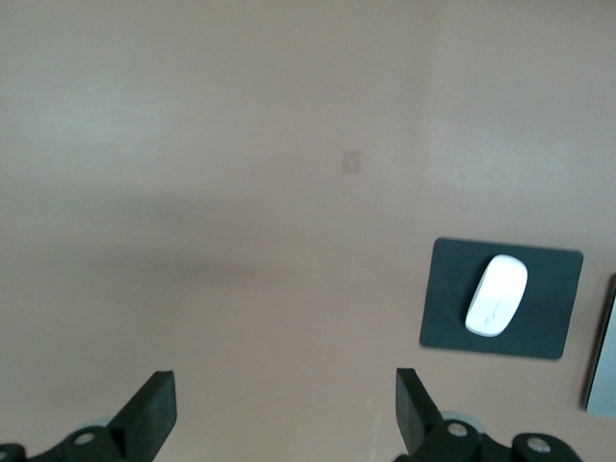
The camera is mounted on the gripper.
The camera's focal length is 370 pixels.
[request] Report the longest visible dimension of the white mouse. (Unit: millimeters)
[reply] 115 mm
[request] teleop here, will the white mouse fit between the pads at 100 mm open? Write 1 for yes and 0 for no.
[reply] 1
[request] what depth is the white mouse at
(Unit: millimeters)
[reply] 494 mm
